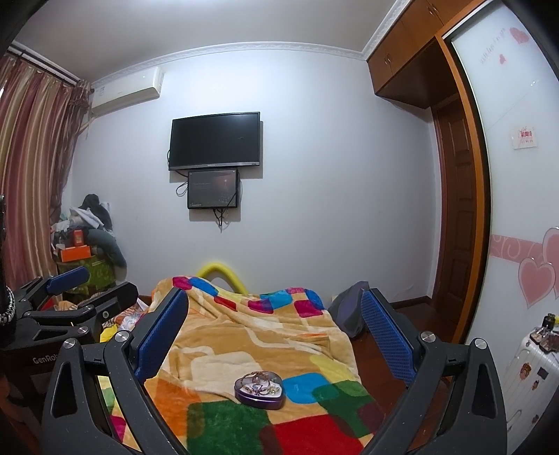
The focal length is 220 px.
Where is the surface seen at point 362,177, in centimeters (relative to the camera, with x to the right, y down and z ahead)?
(74.1, -44.7, 164.3)

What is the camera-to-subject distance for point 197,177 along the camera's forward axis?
5.011 feet

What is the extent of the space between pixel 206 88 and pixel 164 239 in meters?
1.359

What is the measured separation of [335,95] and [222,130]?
1028 millimetres

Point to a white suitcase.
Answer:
(528, 382)

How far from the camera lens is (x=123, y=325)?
0.712m

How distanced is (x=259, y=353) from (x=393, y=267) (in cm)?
167.8

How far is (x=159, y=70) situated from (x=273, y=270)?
6.921 feet

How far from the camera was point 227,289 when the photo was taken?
5.468 ft

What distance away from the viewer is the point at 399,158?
1.638 m

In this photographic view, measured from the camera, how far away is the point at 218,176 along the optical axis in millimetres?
1533

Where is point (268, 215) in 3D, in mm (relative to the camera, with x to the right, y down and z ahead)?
(-34, -121, 1648)

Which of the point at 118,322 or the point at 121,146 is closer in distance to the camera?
the point at 118,322

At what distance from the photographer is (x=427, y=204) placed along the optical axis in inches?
66.59

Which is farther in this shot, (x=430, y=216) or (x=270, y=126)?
(x=430, y=216)

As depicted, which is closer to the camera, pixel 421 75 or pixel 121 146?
pixel 421 75

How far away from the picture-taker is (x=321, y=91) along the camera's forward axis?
155.9 centimetres

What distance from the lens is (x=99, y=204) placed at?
1525mm
